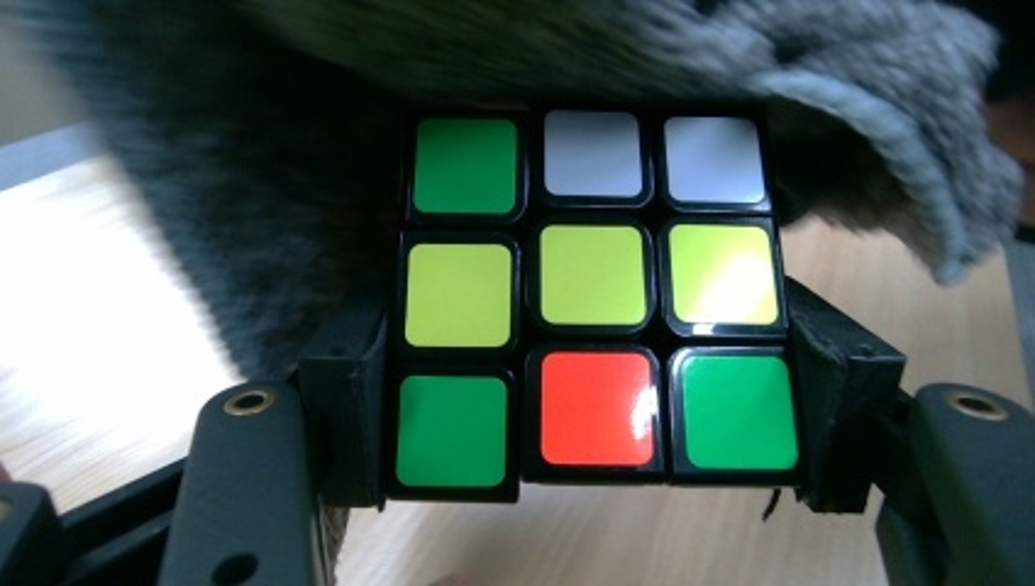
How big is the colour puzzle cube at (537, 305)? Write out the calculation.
True span ≈ 6.3 cm
Opposite edges: (394, 305), (784, 305)
Apparent span = 784 - 394 = 390 px
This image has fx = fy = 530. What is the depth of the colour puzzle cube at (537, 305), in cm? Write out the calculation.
Depth = focal length · true span / apparent span = 530 · 6.3 / 390 = 8.6 cm
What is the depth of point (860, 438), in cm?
7.3
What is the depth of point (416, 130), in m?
0.092
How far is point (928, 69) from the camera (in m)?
0.095
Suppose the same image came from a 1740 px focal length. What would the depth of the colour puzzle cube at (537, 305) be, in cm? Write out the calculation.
Depth = focal length · true span / apparent span = 1740 · 6.3 / 390 = 28.1 cm
